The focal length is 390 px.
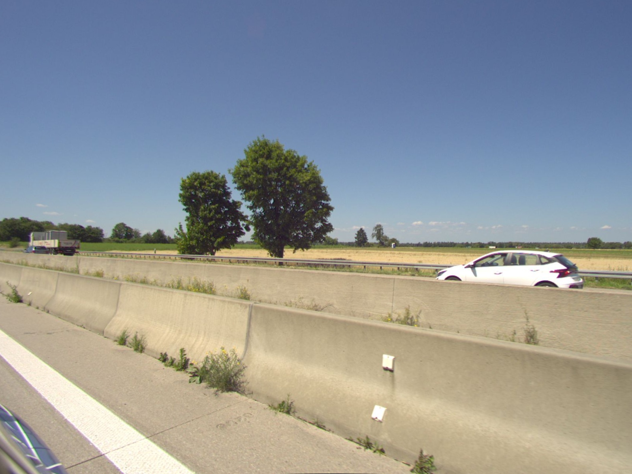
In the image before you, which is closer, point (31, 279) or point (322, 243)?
point (31, 279)

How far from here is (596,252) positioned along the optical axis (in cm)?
953

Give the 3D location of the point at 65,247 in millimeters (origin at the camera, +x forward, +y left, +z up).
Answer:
(52699, 32481, -1327)

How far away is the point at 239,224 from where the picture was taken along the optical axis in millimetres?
47463

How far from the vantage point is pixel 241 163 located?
36295 mm

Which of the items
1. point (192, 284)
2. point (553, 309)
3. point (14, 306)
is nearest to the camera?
point (553, 309)

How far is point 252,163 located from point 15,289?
88.0 ft

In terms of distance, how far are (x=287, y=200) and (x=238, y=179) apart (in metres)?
5.08

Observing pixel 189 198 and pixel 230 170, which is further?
pixel 189 198

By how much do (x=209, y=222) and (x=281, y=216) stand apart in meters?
12.9

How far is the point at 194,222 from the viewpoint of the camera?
153ft

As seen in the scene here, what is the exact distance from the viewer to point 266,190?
35.1m

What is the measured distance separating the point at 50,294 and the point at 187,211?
131 feet

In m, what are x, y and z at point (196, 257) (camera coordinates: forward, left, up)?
(49.42, 14.81, -2.42)

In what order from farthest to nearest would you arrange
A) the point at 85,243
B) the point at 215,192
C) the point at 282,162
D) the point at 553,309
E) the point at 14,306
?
the point at 85,243
the point at 215,192
the point at 282,162
the point at 14,306
the point at 553,309

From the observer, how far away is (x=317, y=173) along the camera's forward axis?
1475 inches

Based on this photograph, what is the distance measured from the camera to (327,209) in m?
38.6

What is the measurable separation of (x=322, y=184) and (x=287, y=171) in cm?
454

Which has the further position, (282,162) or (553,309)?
(282,162)

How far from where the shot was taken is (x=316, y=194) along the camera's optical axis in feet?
128

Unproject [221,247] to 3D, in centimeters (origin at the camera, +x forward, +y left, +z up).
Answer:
(4528, 1072, -108)

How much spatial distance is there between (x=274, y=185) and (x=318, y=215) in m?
6.09

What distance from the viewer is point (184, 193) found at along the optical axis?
46.7 m
